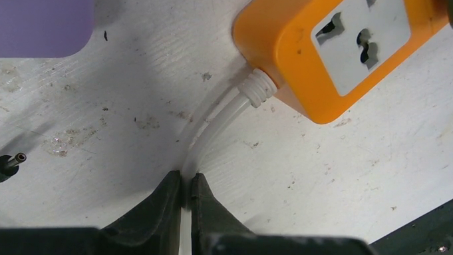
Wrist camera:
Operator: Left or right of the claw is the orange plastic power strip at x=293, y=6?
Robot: right
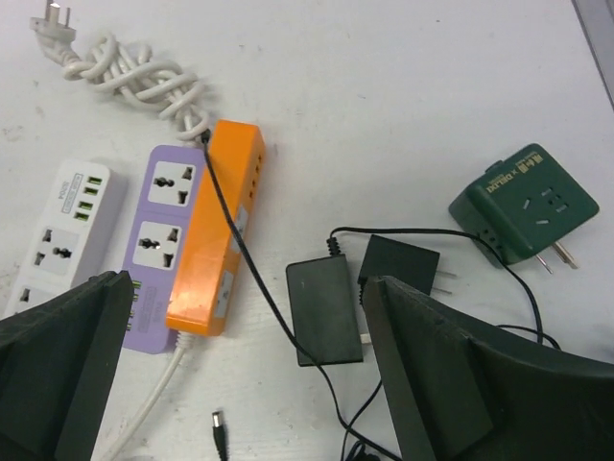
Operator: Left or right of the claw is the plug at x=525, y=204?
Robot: right
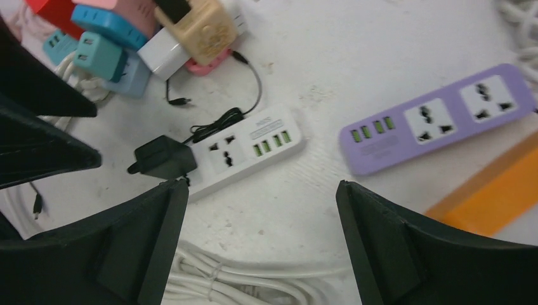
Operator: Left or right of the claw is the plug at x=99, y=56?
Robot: left
